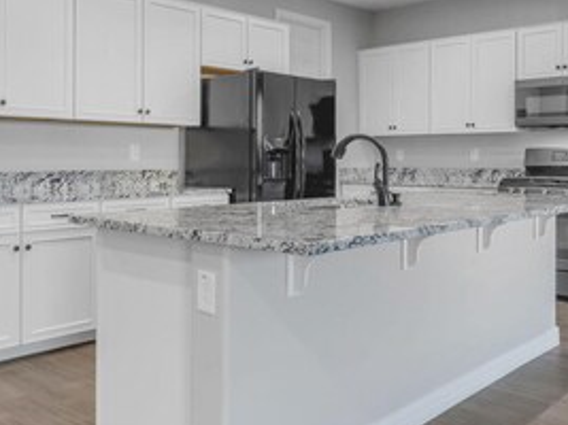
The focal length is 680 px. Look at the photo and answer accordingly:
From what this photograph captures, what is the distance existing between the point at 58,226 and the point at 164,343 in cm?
176

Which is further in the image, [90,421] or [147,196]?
[147,196]

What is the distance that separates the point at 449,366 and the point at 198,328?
4.90 feet

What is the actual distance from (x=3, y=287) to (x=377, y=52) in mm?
4382

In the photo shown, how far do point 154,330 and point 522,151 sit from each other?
464cm

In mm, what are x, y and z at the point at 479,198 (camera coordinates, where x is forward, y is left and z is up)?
(3574, -1008, 82)

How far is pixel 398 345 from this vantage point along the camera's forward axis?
9.11 ft

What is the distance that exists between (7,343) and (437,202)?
233 cm

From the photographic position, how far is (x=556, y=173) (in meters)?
5.78

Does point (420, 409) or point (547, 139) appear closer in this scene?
point (420, 409)

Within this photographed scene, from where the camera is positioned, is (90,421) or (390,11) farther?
(390,11)

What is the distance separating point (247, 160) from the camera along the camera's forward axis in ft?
14.9

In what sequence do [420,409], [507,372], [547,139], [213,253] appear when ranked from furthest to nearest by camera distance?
[547,139] → [507,372] → [420,409] → [213,253]

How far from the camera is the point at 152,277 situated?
228 centimetres

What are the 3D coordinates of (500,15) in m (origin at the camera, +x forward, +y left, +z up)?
(6.12, -1.97, 1.80)

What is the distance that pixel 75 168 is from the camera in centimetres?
445

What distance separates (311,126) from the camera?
4.98 m

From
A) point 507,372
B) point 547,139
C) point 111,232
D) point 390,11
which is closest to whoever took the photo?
point 111,232

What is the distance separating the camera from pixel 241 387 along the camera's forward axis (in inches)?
81.4

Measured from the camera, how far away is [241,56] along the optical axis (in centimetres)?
501

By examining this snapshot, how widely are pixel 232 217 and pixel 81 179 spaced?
7.73ft

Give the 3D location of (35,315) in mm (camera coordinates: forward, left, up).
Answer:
(3709, 1359, -553)

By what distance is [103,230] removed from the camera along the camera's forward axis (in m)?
2.43
